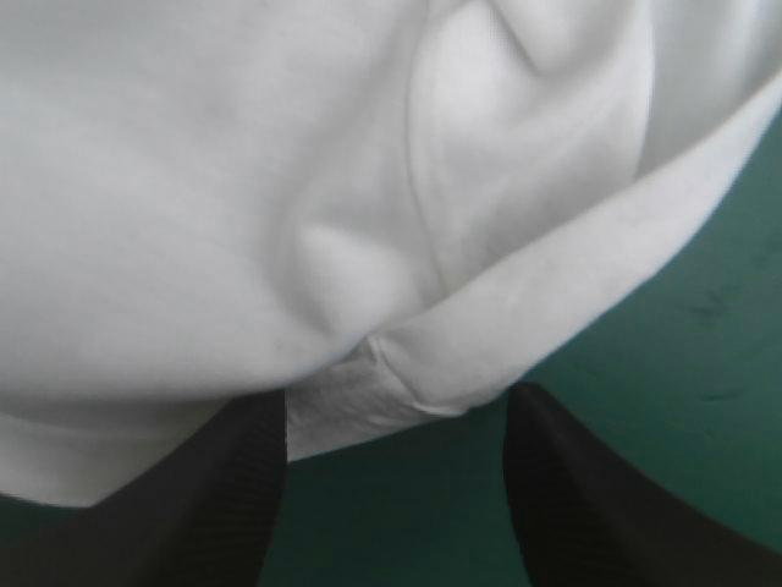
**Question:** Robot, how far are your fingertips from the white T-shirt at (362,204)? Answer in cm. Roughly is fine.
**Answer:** 5cm

